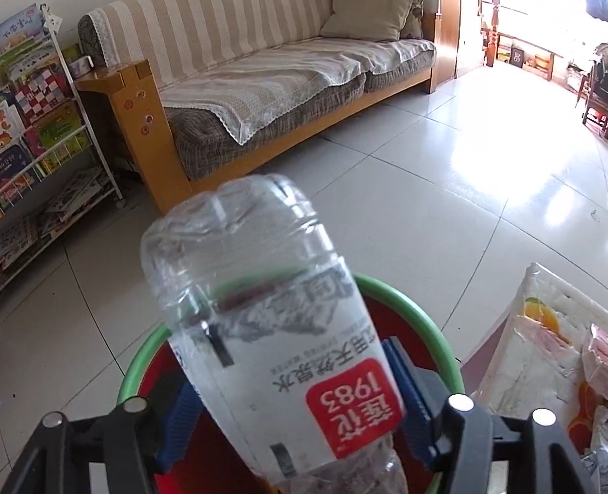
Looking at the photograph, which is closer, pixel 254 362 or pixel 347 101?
pixel 254 362

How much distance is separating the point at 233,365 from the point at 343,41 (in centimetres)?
171.3

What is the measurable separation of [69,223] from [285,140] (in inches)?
35.65

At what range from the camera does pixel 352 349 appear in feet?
0.276

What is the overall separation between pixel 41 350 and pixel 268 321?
1.093 meters

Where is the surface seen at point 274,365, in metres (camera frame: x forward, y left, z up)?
(0.078, 0.008, -0.032)

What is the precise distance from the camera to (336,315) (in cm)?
8.6

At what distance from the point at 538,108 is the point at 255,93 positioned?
2403 millimetres

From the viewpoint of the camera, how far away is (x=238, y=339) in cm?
7.8

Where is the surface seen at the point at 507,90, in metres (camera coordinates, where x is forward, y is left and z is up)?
(2.016, -1.804, 1.414)

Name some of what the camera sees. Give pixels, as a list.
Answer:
- clear water bottle (270, 350)

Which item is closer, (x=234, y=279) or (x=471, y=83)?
(x=234, y=279)

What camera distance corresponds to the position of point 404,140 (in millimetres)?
1310

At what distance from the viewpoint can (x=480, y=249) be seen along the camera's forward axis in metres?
0.850

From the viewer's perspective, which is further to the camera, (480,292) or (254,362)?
(480,292)

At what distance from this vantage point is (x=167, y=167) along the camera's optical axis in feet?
2.399

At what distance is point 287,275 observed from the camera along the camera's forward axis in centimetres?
8.5

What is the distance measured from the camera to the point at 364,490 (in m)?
0.078
